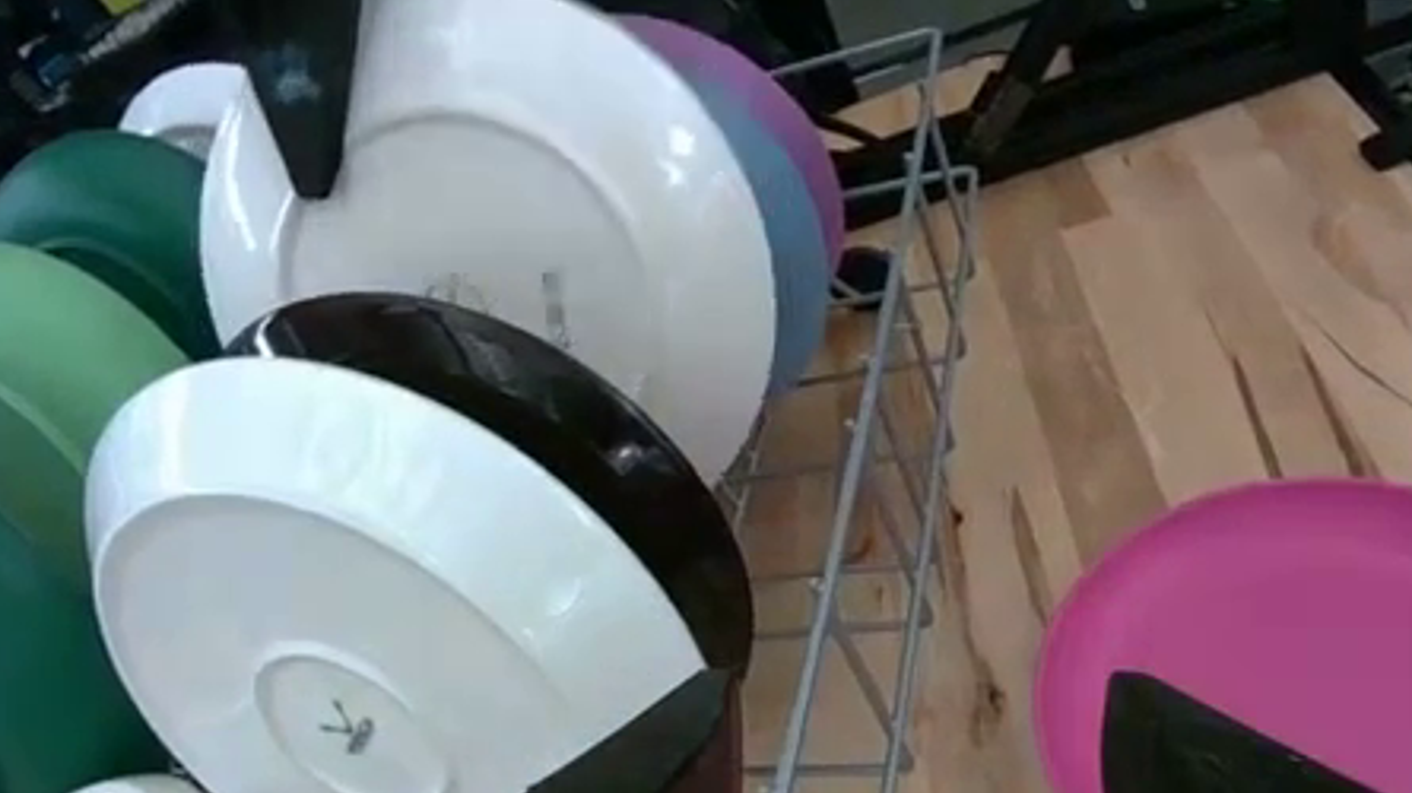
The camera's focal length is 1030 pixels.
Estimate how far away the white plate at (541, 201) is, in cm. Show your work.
Physical size ≈ 20.1 cm
Edges: (225, 117), (768, 274)
Apparent size = √((768 − 225)² + (274 − 117)²) = 565 px
Depth = focal length × physical size / apparent size = 1030 × 20.1 / 565 = 36.6 cm
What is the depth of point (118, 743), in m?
0.39
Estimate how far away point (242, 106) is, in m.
0.36
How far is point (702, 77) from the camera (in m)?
0.43
